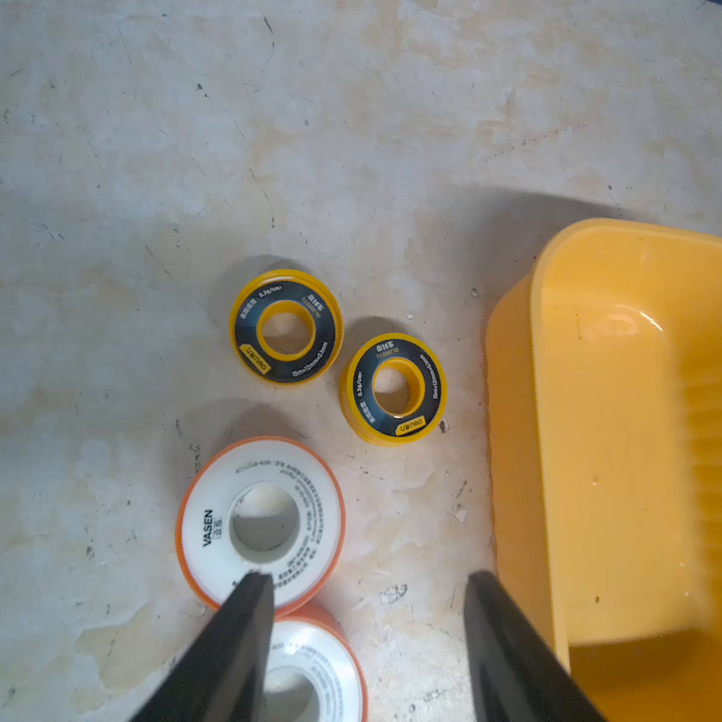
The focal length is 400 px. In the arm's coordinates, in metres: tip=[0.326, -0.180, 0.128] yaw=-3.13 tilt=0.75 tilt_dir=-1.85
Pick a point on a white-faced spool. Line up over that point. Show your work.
White-faced spool: pixel (263, 526)
Spot straight below the gripper: (326, 531)
Error right in the image ~ -0.027 m
Error up in the image ~ 0.000 m
Image right, in the arm's axes = (cos(yaw), sin(yaw)) = (cos(-3.13), sin(-3.13)) = (-1.000, -0.012)
Image up, in the arm's axes = (-sin(yaw), cos(yaw)) = (0.012, -1.000)
Move = error right * image right + error up * image up = -0.027 * (-1.000, -0.012) + 0.000 * (0.012, -1.000) = (0.027, 0.000) m
New position = tip + move = (0.326, -0.180) + (0.027, 0.000) = (0.353, -0.180) m
Length of the move = sqrt(0.027**2 + 0.000**2) = 0.027 m
Lined up to begin with (within 0.02 m)? 0.027 >= 0.02, so no
